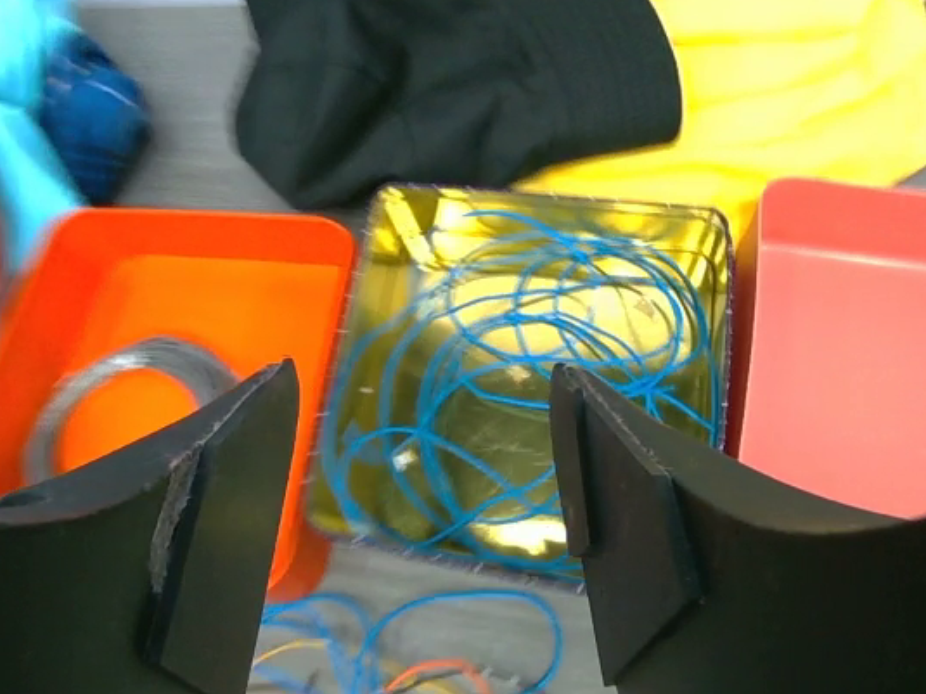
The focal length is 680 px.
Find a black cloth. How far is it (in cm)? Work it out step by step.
Position in the image: (456, 37)
Edge pixels: (257, 57), (653, 9)
Size in the image = √((653 − 257)² + (57 − 9)²) = 399 px
Physical size ≈ 21.5 cm
Distance = focal length × physical size / size in the image = 680 × 21.5 / 399 = 36.6 cm
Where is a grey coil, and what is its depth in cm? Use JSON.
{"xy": [186, 362], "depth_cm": 38.2}
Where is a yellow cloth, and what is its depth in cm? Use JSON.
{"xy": [821, 71], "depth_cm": 33.7}
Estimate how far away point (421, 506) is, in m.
0.328
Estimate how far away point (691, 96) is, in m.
0.358
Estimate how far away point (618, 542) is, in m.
0.105
